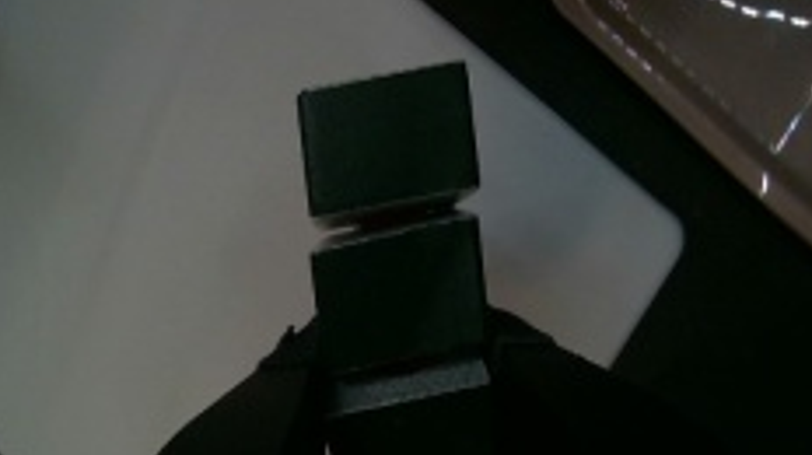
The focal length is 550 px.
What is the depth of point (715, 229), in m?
0.21
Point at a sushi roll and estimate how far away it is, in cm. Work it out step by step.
Pixel: (390, 148)
Endpoints: (321, 349), (485, 336)
Span in pixels = √((485 - 321)² + (349 - 336)²) = 165 px
True span ≈ 3.3 cm
Depth = focal length · true span / span in pixels = 550 · 3.3 / 165 = 11.0 cm
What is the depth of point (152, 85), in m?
0.27
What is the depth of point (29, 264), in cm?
30.7
